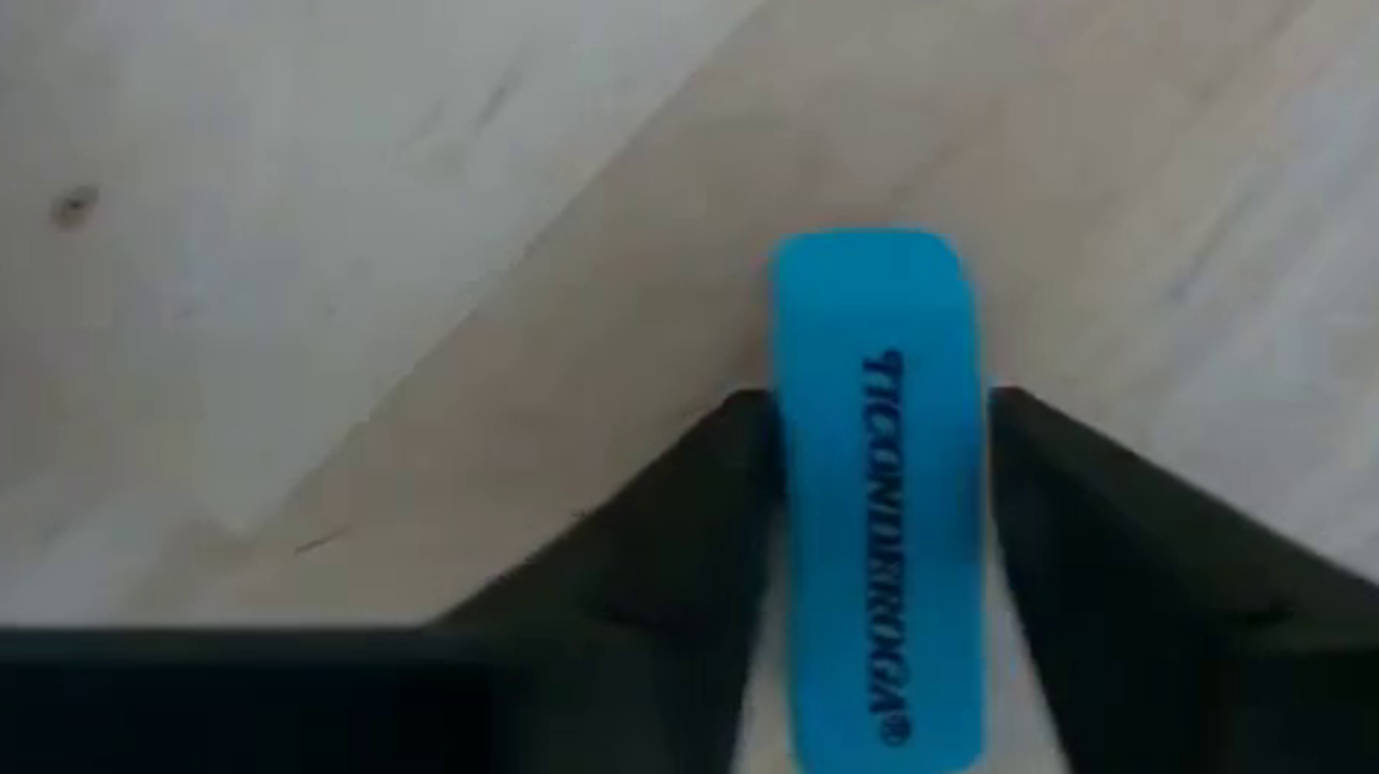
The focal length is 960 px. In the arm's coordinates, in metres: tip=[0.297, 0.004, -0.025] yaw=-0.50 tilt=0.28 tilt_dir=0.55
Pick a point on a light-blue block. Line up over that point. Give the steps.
Light-blue block: pixel (869, 509)
Going straight down, the gripper lands at: (870, 423)
Error right in the picture ≈ -0.004 m
Error up in the picture ≈ -0.002 m
Picture right, in the arm's axes = (cos(yaw), sin(yaw)) = (cos(-0.50), sin(-0.50)) = (0.878, -0.479)
Picture up, in the arm's axes = (-sin(yaw), cos(yaw)) = (0.479, 0.878)
Move = error right × picture right + error up × picture up = -0.004 × (0.878, -0.479) + (-0.002) × (0.479, 0.878) = (-0.004, 0.000) m
Goal = tip + move = (0.297, 0.004) + (-0.004, 0.000) = (0.293, 0.004) m
Length of the move = √((-0.004)² + 0.000²) = 0.004 m
Lined up before moving (within 0.02 m)? 0.004 < 0.02, so yes
